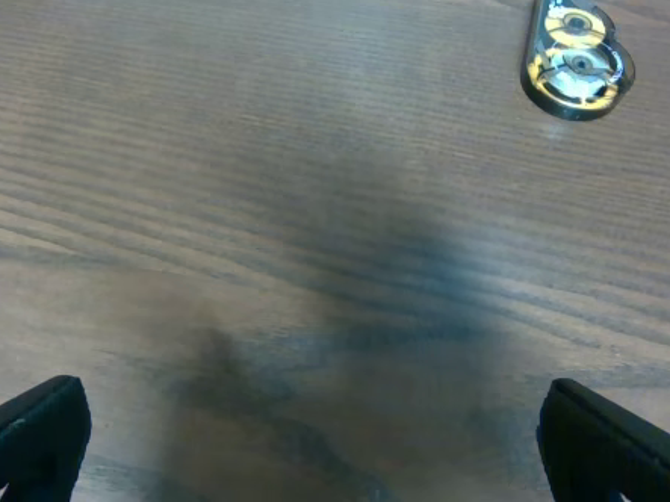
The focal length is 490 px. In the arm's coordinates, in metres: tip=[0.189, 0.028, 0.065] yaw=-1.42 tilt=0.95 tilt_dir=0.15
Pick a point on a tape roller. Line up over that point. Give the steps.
Tape roller: pixel (576, 65)
Where the gripper would land: (306, 442)
Error right in the image ≈ 0.122 m
Error up in the image ≈ 0.159 m
Image right, in the arm's axes = (cos(yaw), sin(yaw)) = (cos(-1.42), sin(-1.42)) = (0.150, -0.989)
Image up, in the arm's axes = (-sin(yaw), cos(yaw)) = (0.989, 0.150)
Move = error right × image right + error up × image up = 0.122 × (0.150, -0.989) + 0.159 × (0.989, 0.150) = (0.176, -0.097) m
Goal = tip + move = (0.189, 0.028) + (0.176, -0.097) = (0.365, -0.069) m
Distance to move = √(0.176² + (-0.097)²) = 0.201 m
Lined up to begin with (within 0.02 m)? 0.201 ≥ 0.02, so no
